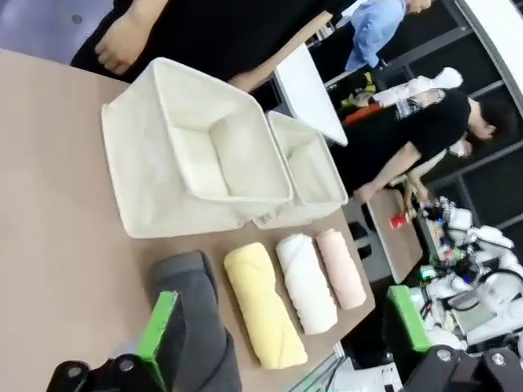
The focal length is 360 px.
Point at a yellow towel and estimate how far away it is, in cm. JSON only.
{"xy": [279, 349], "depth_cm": 55.6}
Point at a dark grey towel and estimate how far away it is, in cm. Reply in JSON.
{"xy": [207, 377], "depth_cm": 40.6}
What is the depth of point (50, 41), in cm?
133.3
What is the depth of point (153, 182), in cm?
45.9
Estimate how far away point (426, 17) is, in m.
4.738
